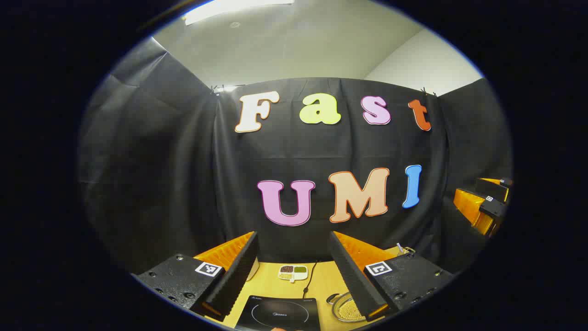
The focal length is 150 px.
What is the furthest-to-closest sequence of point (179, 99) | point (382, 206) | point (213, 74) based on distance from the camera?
point (213, 74) > point (382, 206) > point (179, 99)

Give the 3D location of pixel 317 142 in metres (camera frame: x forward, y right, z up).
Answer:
(0.695, 0.115, 0.136)

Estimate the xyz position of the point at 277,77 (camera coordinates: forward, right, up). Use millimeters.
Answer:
(1632, -216, 1355)

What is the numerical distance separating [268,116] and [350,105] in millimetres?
455

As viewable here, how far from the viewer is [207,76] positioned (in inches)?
50.68

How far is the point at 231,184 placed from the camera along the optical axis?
2.289 ft

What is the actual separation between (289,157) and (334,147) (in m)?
0.23

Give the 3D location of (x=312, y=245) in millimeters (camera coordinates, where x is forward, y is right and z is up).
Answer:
(670, 99, -471)

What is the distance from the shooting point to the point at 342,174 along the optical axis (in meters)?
0.66

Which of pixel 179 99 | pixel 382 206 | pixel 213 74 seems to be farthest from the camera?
pixel 213 74

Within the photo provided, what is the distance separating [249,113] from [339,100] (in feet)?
1.66

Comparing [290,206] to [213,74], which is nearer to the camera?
[290,206]

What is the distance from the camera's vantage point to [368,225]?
2.162ft

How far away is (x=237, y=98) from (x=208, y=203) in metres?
0.70

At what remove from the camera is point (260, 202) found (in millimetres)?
691

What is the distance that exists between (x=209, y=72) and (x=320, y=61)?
4.691 feet

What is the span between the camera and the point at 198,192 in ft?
1.91

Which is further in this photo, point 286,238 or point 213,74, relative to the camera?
point 213,74

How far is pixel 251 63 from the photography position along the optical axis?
1.30 metres

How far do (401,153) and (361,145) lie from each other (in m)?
0.28

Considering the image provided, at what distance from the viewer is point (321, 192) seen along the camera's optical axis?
0.68m

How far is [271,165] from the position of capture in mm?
698

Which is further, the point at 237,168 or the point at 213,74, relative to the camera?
the point at 213,74
